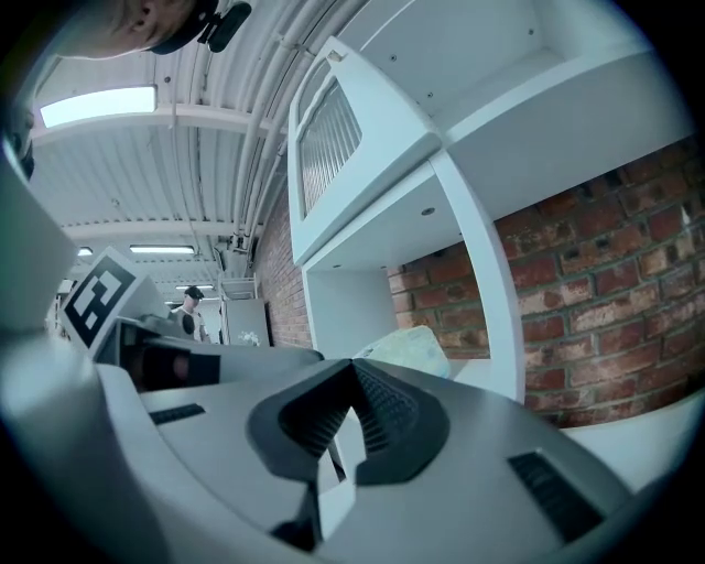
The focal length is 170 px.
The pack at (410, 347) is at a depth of 0.231 m.
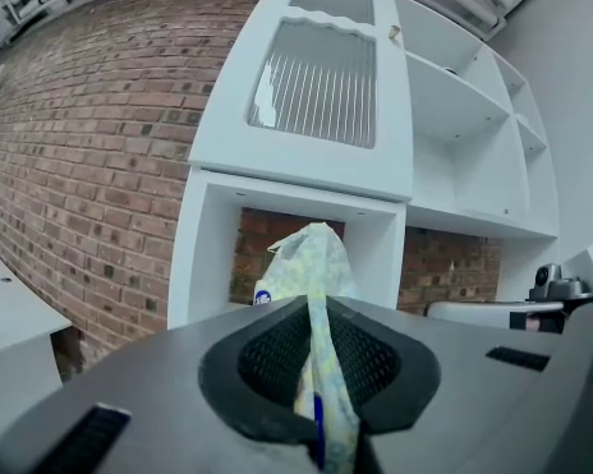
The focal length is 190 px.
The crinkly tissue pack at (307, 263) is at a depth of 0.124 m.
